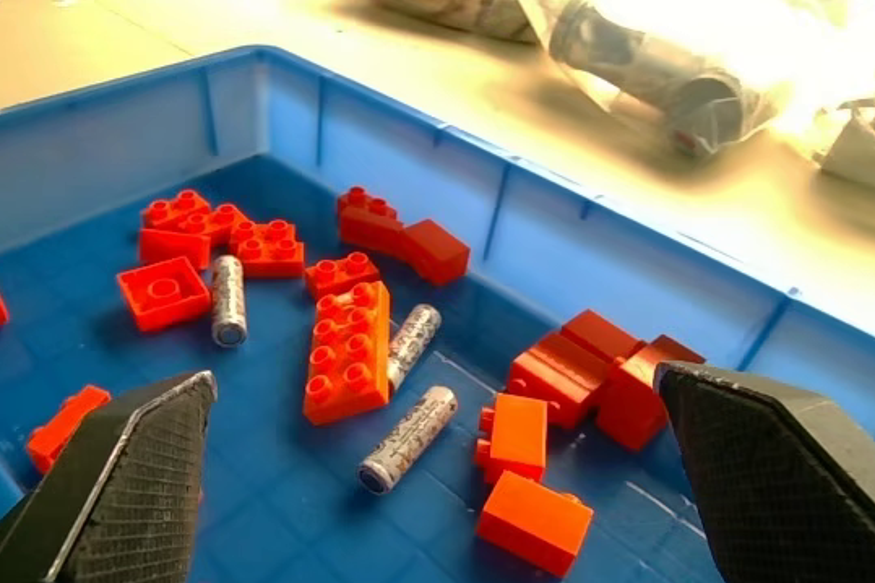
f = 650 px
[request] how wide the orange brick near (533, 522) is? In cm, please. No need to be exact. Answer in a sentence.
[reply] To fit around the orange brick near (533, 522), the fingers should spread 3 centimetres.
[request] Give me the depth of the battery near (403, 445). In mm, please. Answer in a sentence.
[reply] The range from the camera to the battery near (403, 445) is 215 millimetres.
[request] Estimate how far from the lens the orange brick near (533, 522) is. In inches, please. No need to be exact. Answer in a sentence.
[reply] From where the picture was taken, the orange brick near (533, 522) is about 8 inches away.
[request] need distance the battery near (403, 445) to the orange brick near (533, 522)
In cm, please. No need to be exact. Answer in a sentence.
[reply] distance from the battery near (403, 445) to the orange brick near (533, 522) is roughly 5 centimetres
